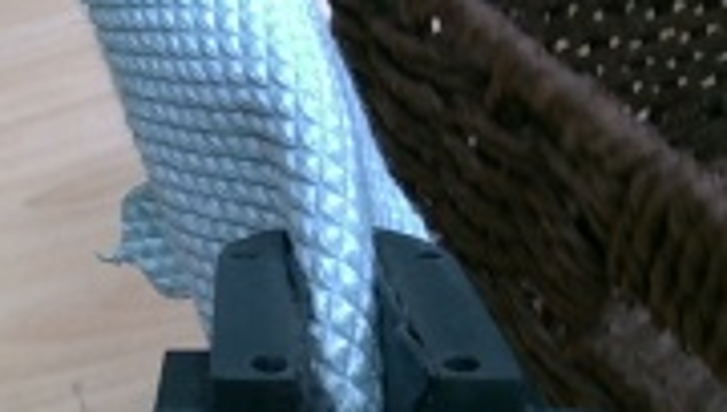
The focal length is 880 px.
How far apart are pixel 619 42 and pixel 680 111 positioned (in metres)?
0.058

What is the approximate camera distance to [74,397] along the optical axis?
24.0 centimetres

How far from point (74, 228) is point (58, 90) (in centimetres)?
7.9

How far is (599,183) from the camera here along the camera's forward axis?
15.5cm

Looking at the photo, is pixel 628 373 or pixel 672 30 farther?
pixel 672 30

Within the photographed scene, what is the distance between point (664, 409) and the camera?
0.173 m

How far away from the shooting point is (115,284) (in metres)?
0.272

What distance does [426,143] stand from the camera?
0.648 ft

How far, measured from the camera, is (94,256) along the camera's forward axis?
279 mm

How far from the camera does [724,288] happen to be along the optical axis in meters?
0.144

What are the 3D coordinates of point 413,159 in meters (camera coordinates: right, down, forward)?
(0.011, -0.010, 0.204)

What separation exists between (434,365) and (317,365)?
0.048 ft

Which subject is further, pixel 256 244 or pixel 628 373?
pixel 628 373

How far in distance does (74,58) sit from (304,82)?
28.2cm

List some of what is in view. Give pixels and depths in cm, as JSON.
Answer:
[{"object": "pale cloth", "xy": [244, 111], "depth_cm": 10.5}]

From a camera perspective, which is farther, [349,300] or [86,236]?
[86,236]

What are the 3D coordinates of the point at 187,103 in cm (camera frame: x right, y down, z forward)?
(-2.3, -1.3, 11.2)

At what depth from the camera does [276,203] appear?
0.107 metres
